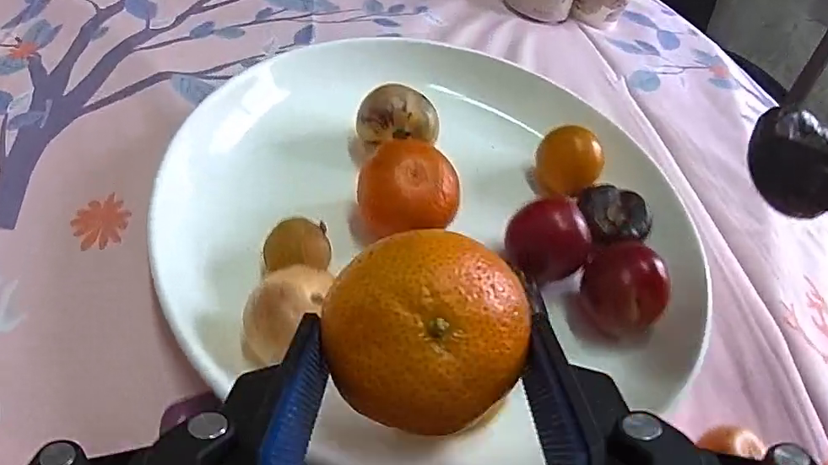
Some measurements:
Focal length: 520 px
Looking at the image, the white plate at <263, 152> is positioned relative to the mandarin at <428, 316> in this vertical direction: up.
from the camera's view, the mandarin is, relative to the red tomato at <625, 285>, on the left.
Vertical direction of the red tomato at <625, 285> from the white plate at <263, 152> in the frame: down
